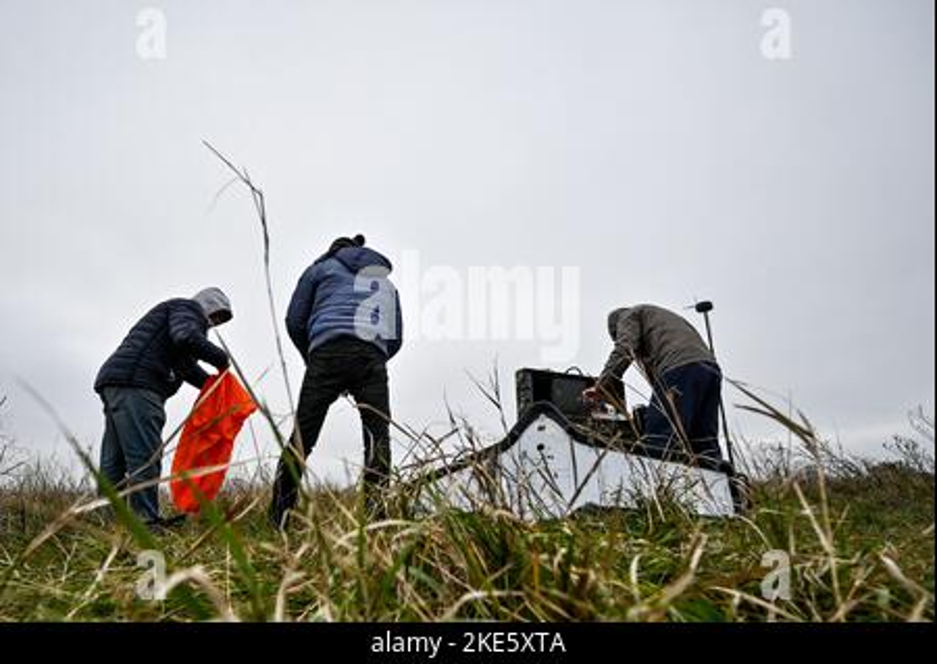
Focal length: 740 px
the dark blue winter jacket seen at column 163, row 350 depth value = 4.45 m
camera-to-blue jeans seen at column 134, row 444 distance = 4.17 m
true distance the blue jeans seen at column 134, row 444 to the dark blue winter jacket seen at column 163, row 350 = 0.59 m
